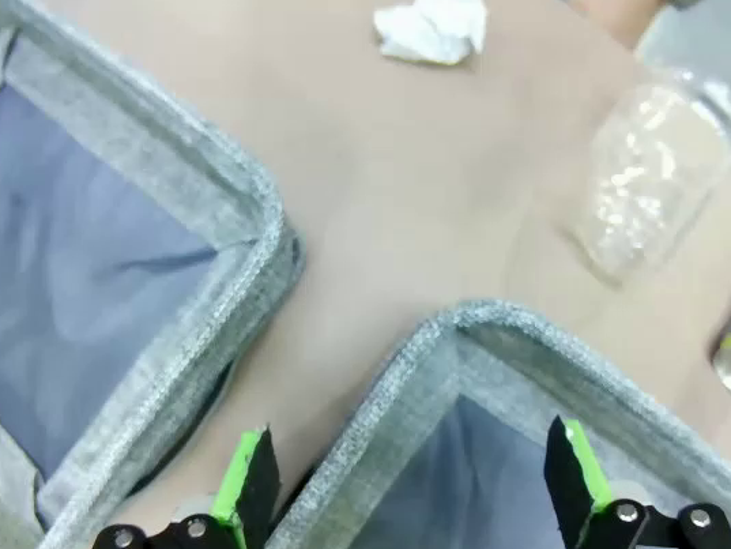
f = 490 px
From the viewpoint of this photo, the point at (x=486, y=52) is 29.0 cm away.
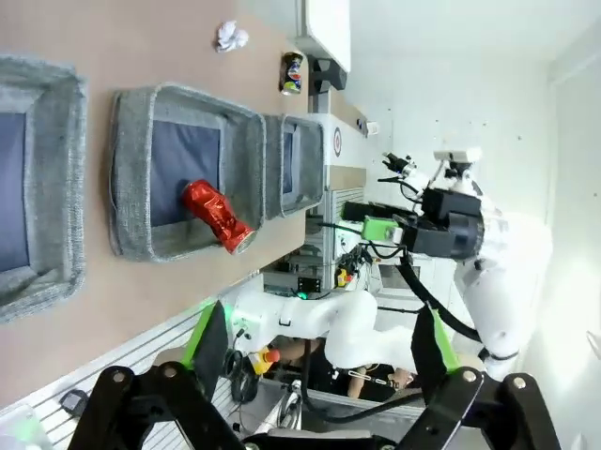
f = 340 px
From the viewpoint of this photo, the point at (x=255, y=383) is 106.2 cm away.
